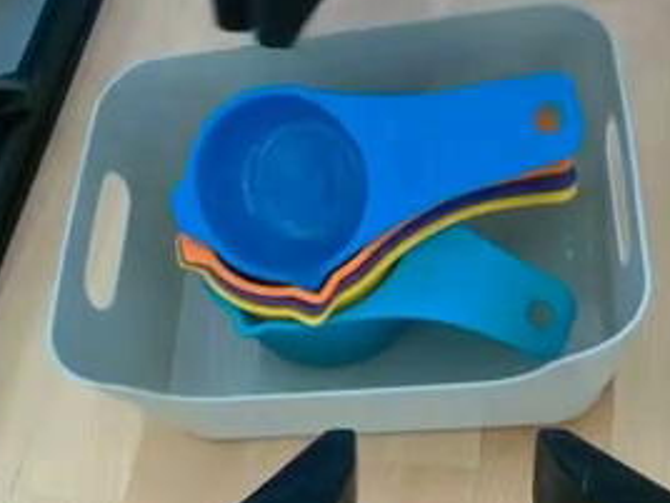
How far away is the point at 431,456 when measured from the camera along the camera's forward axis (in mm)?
304

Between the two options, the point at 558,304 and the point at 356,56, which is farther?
the point at 356,56

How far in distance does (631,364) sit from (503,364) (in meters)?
0.048

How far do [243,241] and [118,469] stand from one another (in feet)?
0.381

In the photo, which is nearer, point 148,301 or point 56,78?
point 148,301

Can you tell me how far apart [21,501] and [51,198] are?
0.517ft

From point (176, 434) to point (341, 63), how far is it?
16.5cm

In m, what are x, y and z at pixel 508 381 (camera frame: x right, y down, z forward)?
(0.056, 0.042, 0.255)

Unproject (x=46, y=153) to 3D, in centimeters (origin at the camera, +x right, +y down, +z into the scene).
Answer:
(-15.3, -5.1, 44.0)

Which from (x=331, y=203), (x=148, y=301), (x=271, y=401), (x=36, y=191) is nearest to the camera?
(x=271, y=401)

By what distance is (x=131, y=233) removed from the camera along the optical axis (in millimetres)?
332

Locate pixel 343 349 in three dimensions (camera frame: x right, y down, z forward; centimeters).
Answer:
(0.4, 3.8, 31.4)

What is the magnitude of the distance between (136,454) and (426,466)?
0.123 metres

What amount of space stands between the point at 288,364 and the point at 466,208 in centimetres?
10.3

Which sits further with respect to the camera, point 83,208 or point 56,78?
point 56,78

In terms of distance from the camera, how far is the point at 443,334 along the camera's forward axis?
1.072ft

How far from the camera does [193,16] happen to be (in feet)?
1.526

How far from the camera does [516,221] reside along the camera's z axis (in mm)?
347

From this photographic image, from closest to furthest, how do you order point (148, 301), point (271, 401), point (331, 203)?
point (271, 401) < point (331, 203) < point (148, 301)

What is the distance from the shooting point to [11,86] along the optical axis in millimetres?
426

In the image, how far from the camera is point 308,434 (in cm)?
31.6

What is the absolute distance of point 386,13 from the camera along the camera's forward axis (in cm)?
42.8

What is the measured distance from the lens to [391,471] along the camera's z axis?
11.99 inches
